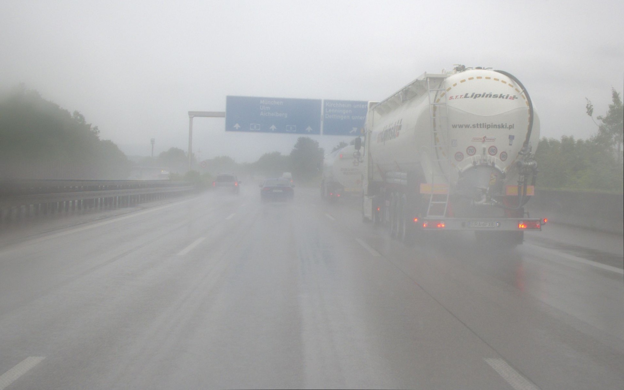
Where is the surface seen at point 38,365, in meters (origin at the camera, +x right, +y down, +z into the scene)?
(-2.16, 1.38, 8.86)

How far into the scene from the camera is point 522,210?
21.3 m

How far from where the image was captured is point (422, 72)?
2122 centimetres

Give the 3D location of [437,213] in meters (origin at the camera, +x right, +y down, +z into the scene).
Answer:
(2.44, 0.43, 21.32)

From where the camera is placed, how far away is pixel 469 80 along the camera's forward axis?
69.1 ft

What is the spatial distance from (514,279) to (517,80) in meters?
3.77

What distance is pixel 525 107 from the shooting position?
20971 mm

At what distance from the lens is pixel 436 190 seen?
21402 millimetres

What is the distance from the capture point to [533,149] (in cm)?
2114

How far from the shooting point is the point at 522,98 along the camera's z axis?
69.0ft

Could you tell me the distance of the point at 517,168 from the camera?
20.9 metres

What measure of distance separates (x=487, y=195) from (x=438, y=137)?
4.74 feet

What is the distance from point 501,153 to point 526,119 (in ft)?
2.63

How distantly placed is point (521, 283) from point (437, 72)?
14.0ft

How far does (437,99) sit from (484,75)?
1.00m

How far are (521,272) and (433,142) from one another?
299 centimetres

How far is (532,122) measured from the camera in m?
21.0

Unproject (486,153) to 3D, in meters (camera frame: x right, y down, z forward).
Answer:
(3.32, -0.70, 20.93)
